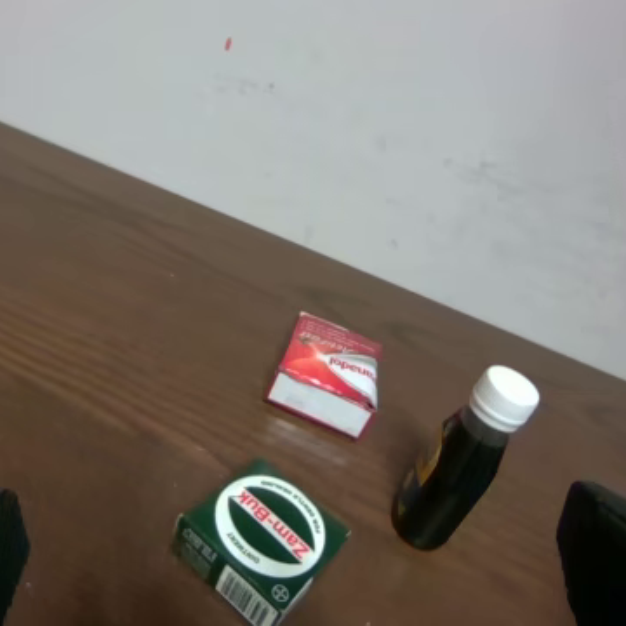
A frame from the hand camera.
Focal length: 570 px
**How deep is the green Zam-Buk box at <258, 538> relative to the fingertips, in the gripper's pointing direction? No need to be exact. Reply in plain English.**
It's 12 centimetres.

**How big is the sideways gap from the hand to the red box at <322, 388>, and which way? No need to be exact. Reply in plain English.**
Maybe 3 centimetres to the right.

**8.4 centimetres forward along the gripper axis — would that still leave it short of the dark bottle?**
Yes.

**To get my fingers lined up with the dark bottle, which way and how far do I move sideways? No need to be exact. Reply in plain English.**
For the dark bottle: 9 centimetres to the right.

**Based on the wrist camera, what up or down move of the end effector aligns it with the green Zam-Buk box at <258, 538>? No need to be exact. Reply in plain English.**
13 centimetres down in the wrist view.

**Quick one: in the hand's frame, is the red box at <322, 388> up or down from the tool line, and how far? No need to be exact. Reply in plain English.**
Move 13 centimetres down.

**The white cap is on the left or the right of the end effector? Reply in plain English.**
Should be right.

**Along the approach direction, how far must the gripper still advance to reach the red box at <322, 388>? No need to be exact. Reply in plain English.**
It's 24 centimetres.

